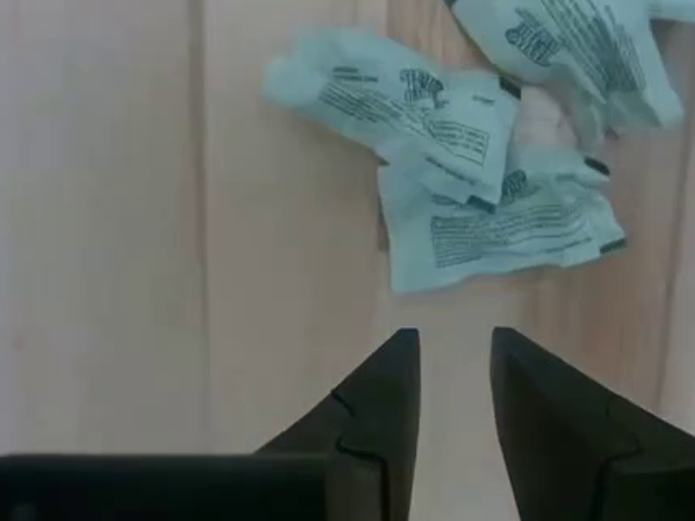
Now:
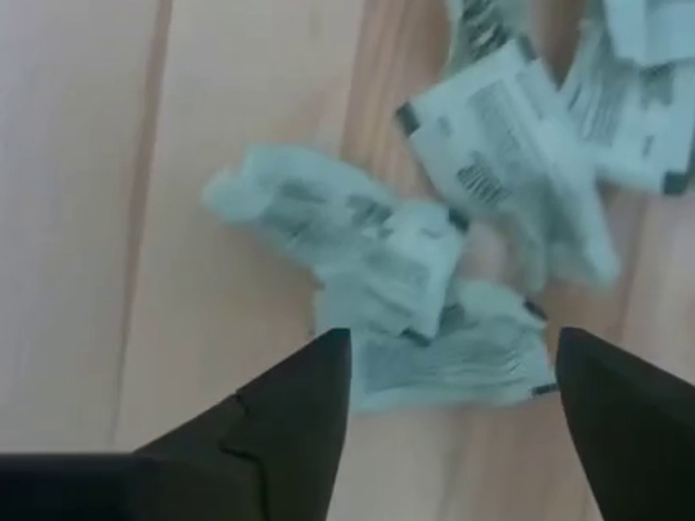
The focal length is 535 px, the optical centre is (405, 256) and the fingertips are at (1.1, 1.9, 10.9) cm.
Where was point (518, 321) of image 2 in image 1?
[581, 179]
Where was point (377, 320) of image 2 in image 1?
[442, 191]
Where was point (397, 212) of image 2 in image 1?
[449, 83]
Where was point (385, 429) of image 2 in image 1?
[461, 300]
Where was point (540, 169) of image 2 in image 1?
[591, 15]
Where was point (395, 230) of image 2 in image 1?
[450, 100]
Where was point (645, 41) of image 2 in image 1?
out of view
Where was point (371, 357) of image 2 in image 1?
[437, 235]
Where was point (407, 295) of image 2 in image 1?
[468, 163]
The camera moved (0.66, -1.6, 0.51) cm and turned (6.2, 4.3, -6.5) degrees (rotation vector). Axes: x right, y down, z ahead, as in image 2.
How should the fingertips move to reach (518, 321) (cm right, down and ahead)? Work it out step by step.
Same point in image 1: (581, 179)
Lens distortion: small
Corrected for the turn = (581, 179) rotated by (-6.2, -4.3, 6.5) degrees = (540, 256)
Disparity in y = 256 - 321 = -65 px
Pixels from centre = 256 - 256 = 0 px
Depth = (focal length × move down - pixels from centre × move ahead) / disparity = (535 × (-1.6) - 0 × 0.51) / (-65) = (-856 - 0) / (-65) = -856 / (-65) = 13.2 cm
Right of the camera = (x - centre x) × depth / focal length = (518 - 405) × 13.2 / 535 = 2.8 cm
Down from the camera = (y - centre y) × depth / focal length = (321 - 256) × 13.2 / 535 = 1.6 cm
From the fingertips = (right, down, depth) - fingertips = (2.8, 1.6, 13.2) - (1.1, 1.9, 10.9) = (1.7, -0.3, 2.3) cm
Between the fingers? no
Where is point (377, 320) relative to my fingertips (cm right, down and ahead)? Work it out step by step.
Same point in image 1: (442, 191)
Lens distortion: small
Corrected for the turn = (442, 191) rotated by (-6.2, -4.3, 6.5) degrees = (406, 251)
Disparity in y = 251 - 320 = -69 px
Pixels from centre = 251 - 256 = -5 px
Depth = (focal length × move down - pixels from centre × move ahead) / disparity = (535 × (-1.6) - (-5) × 0.51) / (-69) = (-856 - (-2.55)) / (-69) = -853.45 / (-69) = 12.4 cm
Right of the camera = (x - centre x) × depth / focal length = (377 - 405) × 12.4 / 535 = -0.6 cm
Down from the camera = (y - centre y) × depth / focal length = (320 - 256) × 12.4 / 535 = 1.5 cm
From the fingertips = (right, down, depth) - fingertips = (-0.6, 1.5, 12.4) - (1.1, 1.9, 10.9) = (-1.7, -0.4, 1.5) cm
Between the fingers? no
